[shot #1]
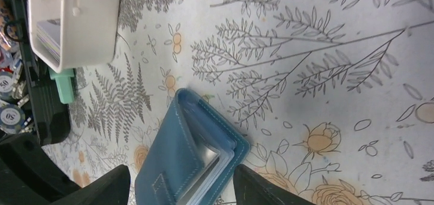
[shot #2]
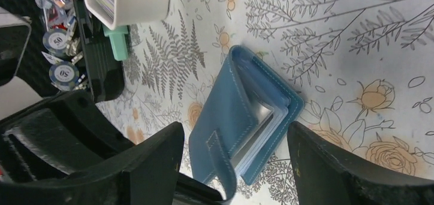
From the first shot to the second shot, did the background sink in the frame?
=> no
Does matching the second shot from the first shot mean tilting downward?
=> yes
